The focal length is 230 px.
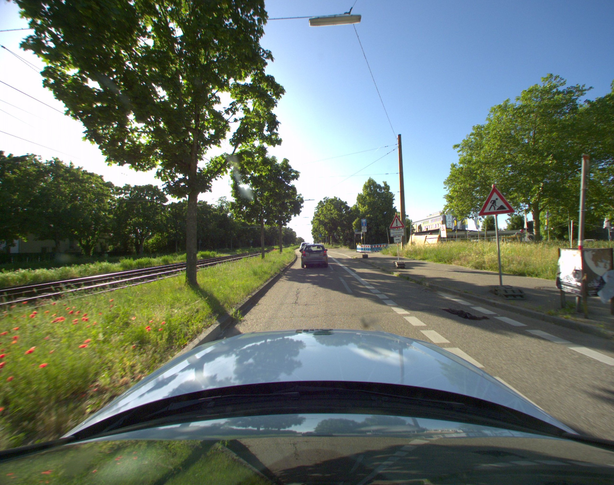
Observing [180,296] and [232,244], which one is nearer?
[180,296]

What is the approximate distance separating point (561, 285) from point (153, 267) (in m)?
21.3

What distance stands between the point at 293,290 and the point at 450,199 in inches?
973

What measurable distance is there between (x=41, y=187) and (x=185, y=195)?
32.4 metres

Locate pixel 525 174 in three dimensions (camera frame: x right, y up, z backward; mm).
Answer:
(21065, 6473, -22537)

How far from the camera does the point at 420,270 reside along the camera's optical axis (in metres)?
11.0

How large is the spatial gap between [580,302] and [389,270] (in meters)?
7.10

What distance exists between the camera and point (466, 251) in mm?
11698

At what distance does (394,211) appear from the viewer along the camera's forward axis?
42.1 metres

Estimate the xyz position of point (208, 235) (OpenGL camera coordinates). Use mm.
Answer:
(-23196, 1259, -51707)

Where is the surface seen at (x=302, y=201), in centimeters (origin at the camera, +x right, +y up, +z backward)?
(-109, 496, -2938)

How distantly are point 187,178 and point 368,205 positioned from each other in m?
39.6

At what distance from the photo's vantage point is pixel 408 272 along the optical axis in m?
10.9

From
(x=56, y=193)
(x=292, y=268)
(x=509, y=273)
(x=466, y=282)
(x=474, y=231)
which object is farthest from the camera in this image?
(x=474, y=231)

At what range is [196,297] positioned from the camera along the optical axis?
17.9ft

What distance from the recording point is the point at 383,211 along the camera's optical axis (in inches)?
1685

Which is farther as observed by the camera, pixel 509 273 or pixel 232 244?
pixel 232 244

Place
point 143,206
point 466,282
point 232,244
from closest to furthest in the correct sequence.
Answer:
1. point 466,282
2. point 143,206
3. point 232,244

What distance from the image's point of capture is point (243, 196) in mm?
15564

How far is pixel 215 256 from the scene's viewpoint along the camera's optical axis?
95.8 feet

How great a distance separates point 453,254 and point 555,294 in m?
6.79

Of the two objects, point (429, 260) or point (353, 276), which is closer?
point (353, 276)

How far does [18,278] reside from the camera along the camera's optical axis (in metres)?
9.83
